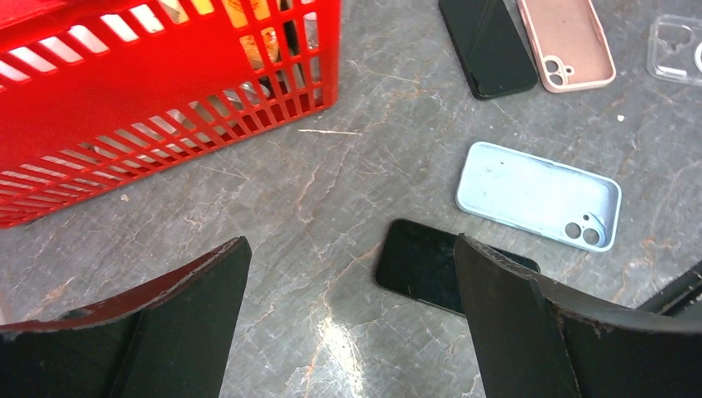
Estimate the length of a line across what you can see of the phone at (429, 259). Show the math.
True size ≈ 7.0 cm
Endpoints: (416, 300), (439, 230)
Apparent size = √((439 - 416)² + (300 - 230)²) = 74 px
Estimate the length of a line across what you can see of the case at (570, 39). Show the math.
True size ≈ 8.3 cm
Endpoints: (534, 51), (603, 30)
Apparent size = √((603 - 534)² + (51 - 30)²) = 72 px
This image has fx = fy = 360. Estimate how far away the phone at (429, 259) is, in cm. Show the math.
Depth = focal length × true size / apparent size = 360 × 7.0 / 74 = 34.1 cm
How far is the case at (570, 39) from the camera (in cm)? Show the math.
Depth = focal length × true size / apparent size = 360 × 8.3 / 72 = 41.5 cm
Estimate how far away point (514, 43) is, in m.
0.398
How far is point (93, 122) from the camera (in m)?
0.261
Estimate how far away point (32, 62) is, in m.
0.201
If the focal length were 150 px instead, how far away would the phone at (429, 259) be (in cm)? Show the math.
Depth = focal length × true size / apparent size = 150 × 7.0 / 74 = 14.2 cm
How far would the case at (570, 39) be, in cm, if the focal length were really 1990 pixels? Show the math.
Depth = focal length × true size / apparent size = 1990 × 8.3 / 72 = 229.4 cm
